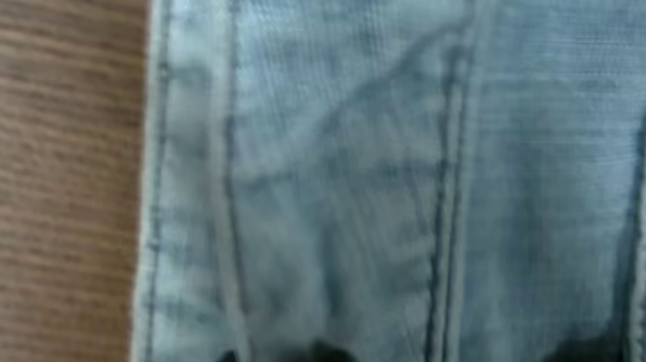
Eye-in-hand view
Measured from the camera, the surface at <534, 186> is 11.3 centimeters away.
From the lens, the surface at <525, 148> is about 11.2 centimeters away.
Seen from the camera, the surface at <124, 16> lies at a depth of 9.2 centimeters.
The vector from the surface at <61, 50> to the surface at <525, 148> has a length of 8.4 centimeters.
